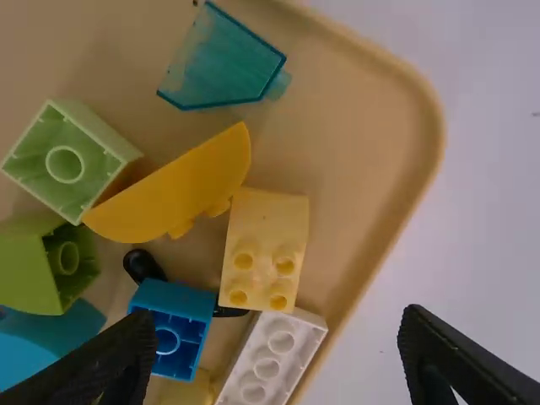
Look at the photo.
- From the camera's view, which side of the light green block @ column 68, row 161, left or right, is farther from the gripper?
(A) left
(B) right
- A
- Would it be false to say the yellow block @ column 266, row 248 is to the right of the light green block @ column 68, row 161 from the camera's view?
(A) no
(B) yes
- A
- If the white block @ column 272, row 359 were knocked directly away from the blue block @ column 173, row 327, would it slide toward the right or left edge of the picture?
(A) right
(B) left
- A
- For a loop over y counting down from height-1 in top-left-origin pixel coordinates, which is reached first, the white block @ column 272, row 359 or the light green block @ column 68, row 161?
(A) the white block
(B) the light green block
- A
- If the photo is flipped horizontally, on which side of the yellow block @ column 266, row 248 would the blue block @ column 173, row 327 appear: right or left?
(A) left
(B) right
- B
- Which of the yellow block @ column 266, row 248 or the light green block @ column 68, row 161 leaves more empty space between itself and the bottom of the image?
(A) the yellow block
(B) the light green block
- B
